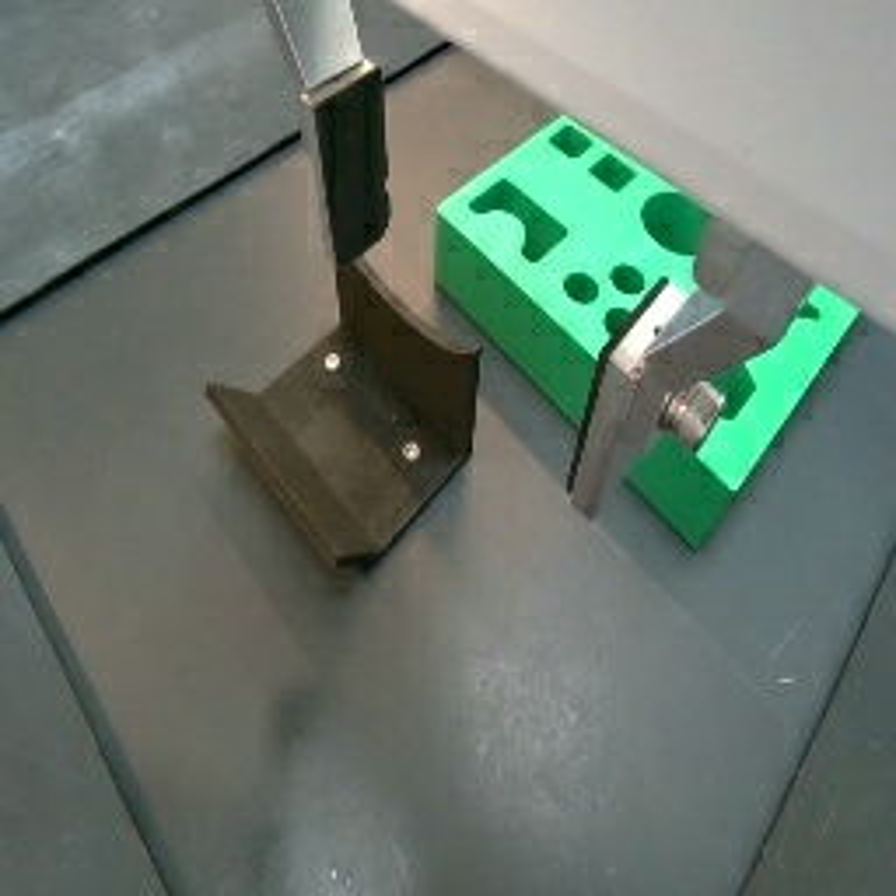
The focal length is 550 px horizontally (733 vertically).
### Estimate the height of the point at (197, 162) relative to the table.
Approx. 1.6 centimeters

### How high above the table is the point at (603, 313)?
Approx. 5.0 centimeters

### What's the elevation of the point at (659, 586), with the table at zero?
Approx. 0.0 centimeters

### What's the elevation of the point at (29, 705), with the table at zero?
Approx. 2.5 centimeters

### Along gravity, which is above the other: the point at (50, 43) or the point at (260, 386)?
The point at (50, 43)

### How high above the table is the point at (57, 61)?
Approx. 7.4 centimeters

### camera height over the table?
Approx. 28.3 centimeters

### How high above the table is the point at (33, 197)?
Approx. 3.5 centimeters

